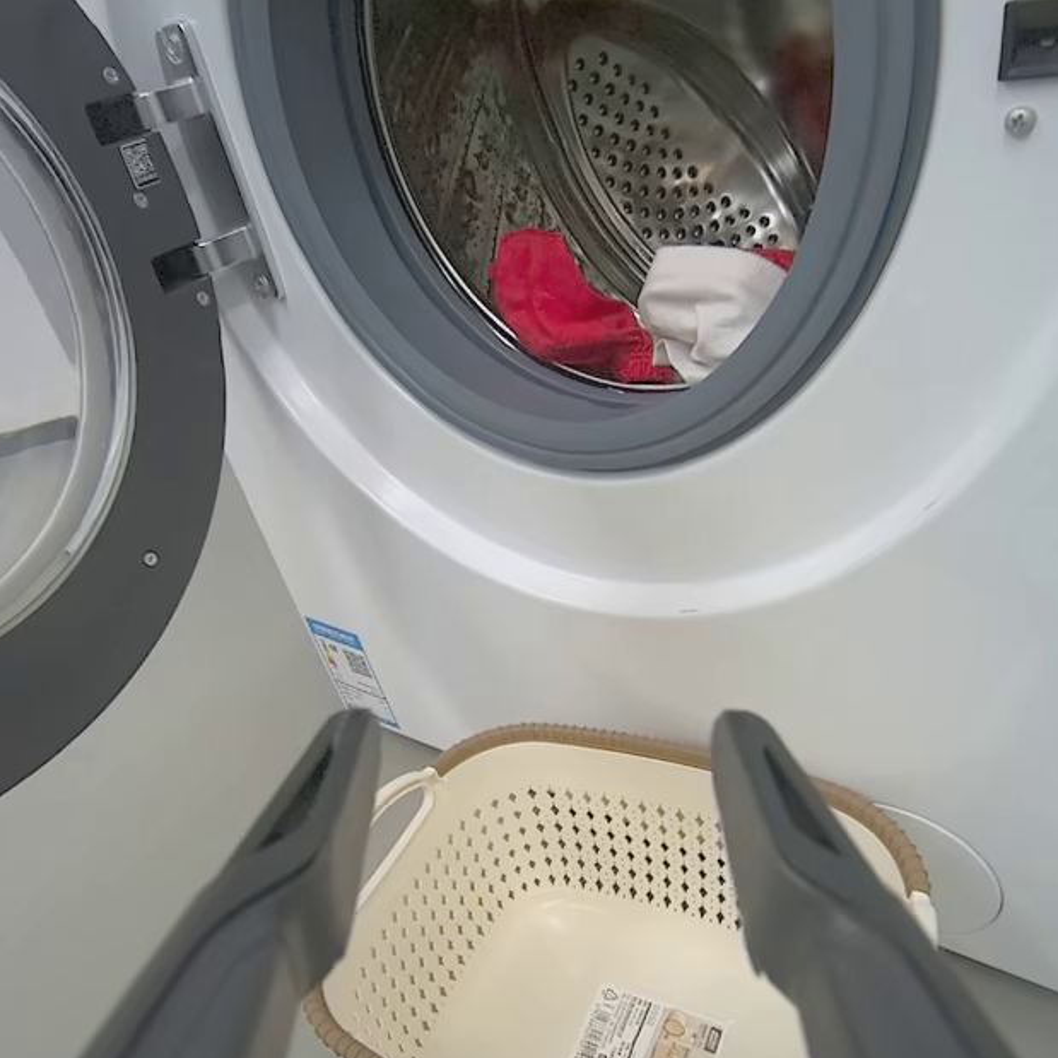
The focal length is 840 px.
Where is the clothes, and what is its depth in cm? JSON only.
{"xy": [571, 310], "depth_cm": 47.3}
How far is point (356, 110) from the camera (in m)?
0.448
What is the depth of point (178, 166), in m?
0.433
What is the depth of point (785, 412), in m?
0.350
